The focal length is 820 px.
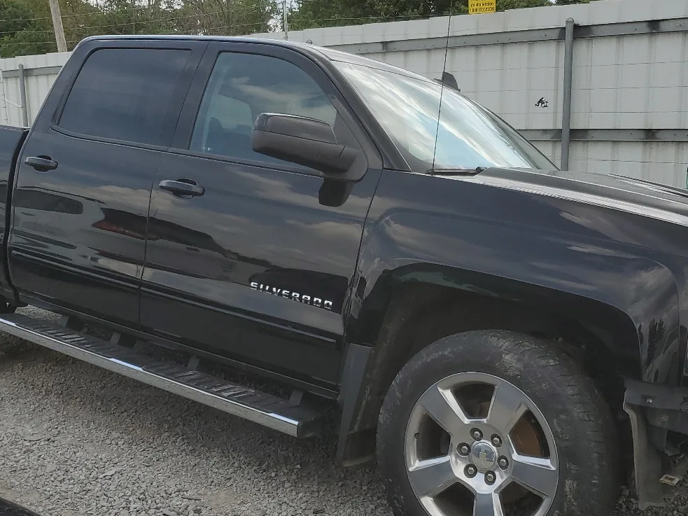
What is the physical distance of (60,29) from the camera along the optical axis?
25.0 metres

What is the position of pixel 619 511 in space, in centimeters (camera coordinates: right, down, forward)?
(116, 107, 341)

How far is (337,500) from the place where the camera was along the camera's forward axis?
11.4ft

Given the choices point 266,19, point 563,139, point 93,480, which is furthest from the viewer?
point 266,19

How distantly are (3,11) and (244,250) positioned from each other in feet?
191

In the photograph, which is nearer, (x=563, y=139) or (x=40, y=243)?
(x=40, y=243)

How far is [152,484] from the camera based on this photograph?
358 cm

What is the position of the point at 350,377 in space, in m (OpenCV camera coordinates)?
(0.03, 0.45, 3.09)

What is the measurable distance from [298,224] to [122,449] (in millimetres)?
1547

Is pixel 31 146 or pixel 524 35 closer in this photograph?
pixel 31 146

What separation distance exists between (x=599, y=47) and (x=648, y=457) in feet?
24.6

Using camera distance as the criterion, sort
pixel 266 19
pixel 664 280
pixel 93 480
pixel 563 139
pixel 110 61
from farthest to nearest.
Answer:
pixel 266 19 > pixel 563 139 > pixel 110 61 > pixel 93 480 > pixel 664 280

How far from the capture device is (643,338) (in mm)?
2525

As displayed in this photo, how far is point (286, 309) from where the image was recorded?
326cm

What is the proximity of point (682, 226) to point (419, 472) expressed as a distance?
1.22m

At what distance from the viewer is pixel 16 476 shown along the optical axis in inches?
143

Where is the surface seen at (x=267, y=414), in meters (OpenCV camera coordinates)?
(-0.30, 0.62, 3.23)

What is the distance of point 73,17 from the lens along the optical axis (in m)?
51.1

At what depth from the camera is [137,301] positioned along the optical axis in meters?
3.79

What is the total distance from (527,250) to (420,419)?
0.72 meters

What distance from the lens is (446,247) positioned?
9.46ft

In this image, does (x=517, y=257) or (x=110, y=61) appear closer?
(x=517, y=257)

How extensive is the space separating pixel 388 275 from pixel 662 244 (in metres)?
0.95
